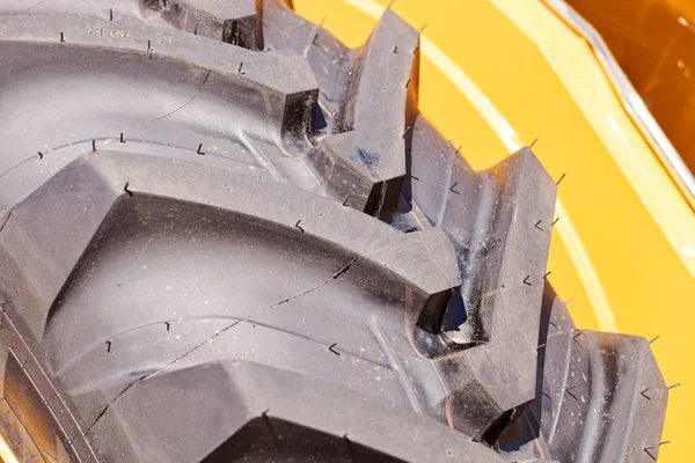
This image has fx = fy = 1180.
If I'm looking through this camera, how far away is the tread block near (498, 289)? Roughly 82.7 cm
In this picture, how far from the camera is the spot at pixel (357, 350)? Roughly 76.3 cm
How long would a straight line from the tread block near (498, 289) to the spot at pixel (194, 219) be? Roughly 22.4 cm
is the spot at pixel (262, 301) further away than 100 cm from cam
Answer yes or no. No
